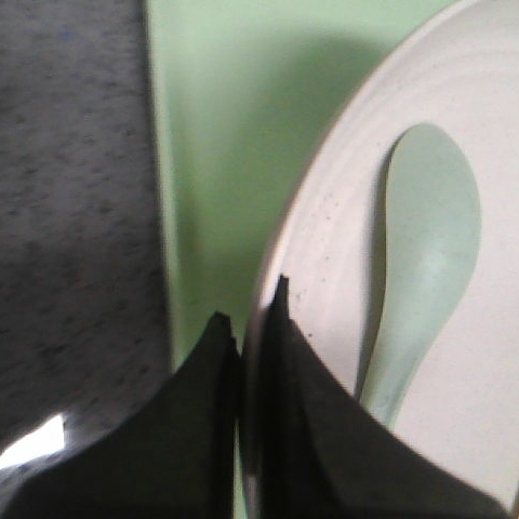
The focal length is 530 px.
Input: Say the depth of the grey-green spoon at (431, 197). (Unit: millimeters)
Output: 170 mm
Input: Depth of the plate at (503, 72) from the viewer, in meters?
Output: 0.169 m
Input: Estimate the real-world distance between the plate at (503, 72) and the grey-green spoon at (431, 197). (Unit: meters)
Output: 0.045 m
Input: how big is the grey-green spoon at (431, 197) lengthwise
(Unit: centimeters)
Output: 7.8 cm
